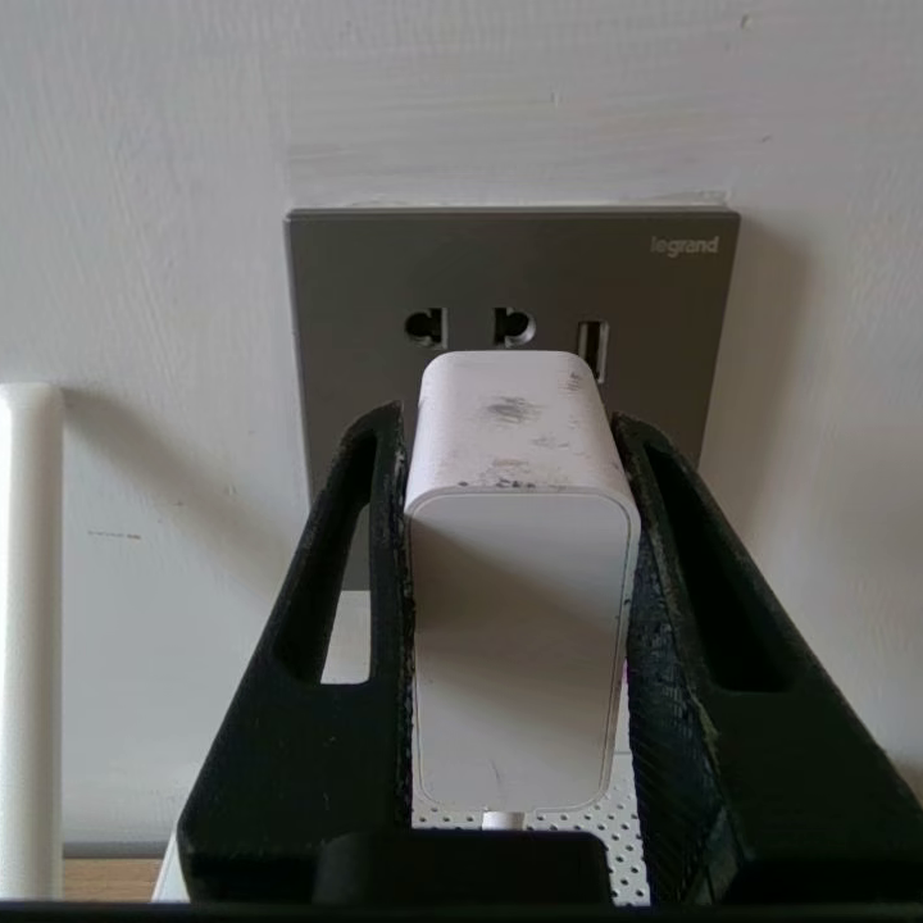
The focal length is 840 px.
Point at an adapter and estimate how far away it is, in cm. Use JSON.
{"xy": [518, 565], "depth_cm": 10.4}
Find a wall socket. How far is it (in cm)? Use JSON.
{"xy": [513, 277], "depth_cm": 15.8}
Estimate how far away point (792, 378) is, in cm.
17.6
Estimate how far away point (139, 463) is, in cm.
18.3
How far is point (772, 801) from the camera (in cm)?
6.9
